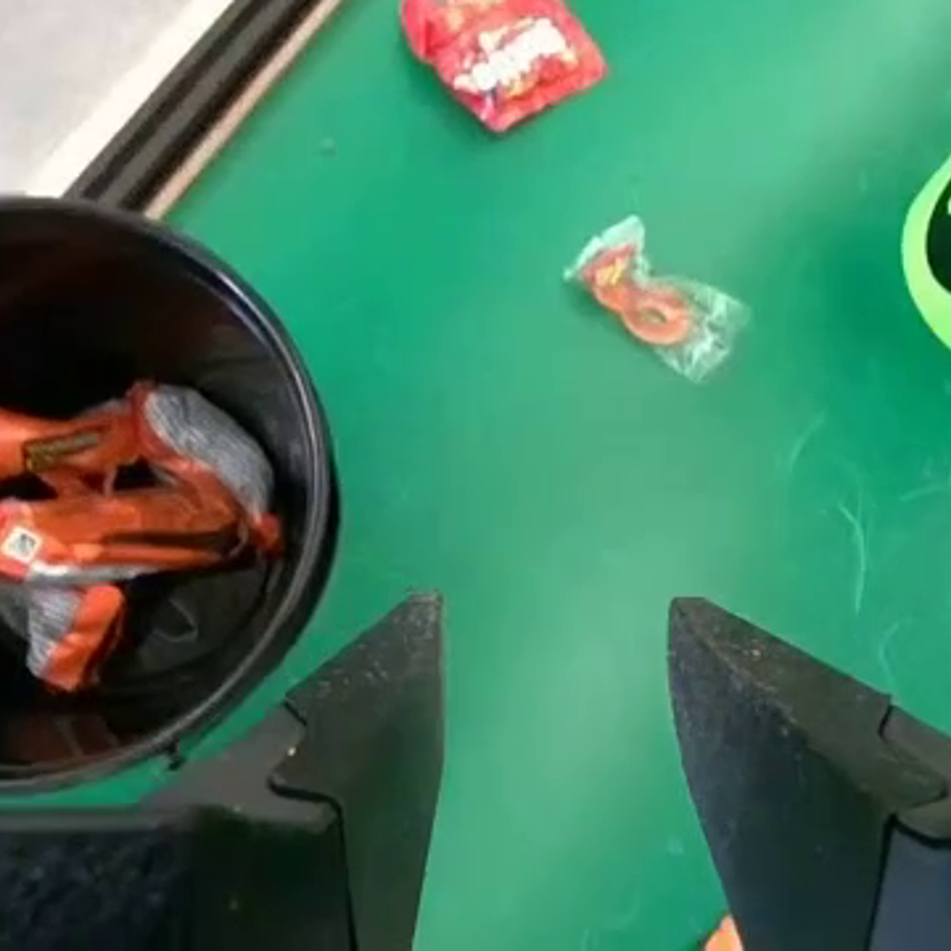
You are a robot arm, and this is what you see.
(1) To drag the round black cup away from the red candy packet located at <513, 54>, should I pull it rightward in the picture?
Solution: no
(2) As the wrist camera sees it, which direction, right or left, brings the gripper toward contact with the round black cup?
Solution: left
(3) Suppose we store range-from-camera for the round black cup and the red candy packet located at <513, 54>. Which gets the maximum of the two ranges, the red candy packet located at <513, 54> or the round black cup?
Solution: the red candy packet
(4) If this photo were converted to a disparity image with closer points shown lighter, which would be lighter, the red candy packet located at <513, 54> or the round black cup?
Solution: the round black cup
